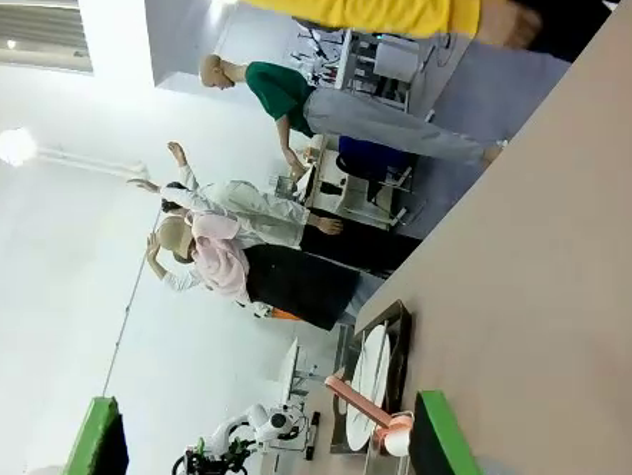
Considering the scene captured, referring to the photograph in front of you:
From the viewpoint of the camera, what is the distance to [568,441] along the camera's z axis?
38.7 centimetres

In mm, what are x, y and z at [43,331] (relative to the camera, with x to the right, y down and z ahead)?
(-2301, 774, 3917)

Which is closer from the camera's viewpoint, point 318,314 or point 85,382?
point 318,314

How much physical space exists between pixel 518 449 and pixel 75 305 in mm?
4314

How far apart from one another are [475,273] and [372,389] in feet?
1.343

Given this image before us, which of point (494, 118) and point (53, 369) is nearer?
point (494, 118)

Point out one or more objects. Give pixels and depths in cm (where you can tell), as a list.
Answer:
- table (589, 278): 43.1 cm
- plate (368, 376)

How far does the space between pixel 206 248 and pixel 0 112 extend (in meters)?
3.159

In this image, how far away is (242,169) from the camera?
451.0 cm

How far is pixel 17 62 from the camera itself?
3.817 metres

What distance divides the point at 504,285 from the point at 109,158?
4507mm

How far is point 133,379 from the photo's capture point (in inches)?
162.13

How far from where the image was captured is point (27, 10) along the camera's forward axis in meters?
3.388

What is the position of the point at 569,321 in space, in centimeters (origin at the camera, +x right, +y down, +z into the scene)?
(24.1, 7.5, 44.6)

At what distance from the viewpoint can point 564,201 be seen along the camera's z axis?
0.508 metres

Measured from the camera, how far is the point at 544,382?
1.501 ft

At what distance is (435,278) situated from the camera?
84.3cm

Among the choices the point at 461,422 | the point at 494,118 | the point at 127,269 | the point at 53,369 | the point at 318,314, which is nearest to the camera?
the point at 461,422
